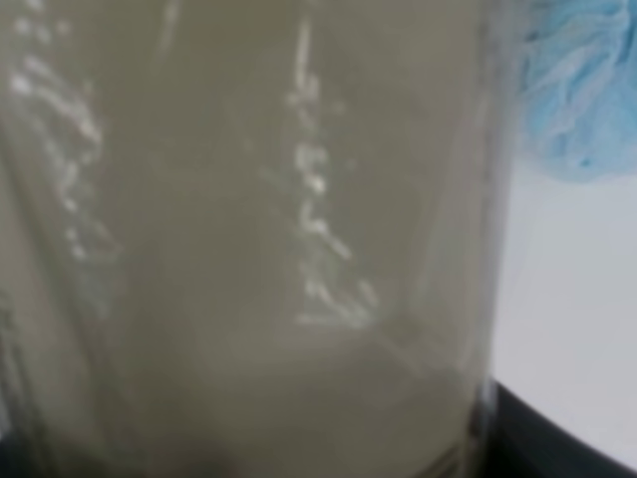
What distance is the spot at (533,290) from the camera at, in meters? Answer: I'd say 0.387 m.
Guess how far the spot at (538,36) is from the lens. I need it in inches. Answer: Close to 12.4 in.
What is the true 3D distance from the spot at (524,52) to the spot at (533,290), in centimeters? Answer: That's roughly 14.8 cm.
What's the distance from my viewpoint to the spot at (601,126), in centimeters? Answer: That's 31.7 cm.
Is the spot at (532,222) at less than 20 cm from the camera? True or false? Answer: false
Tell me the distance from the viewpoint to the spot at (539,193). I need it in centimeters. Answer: Somewhere near 39.3 cm.
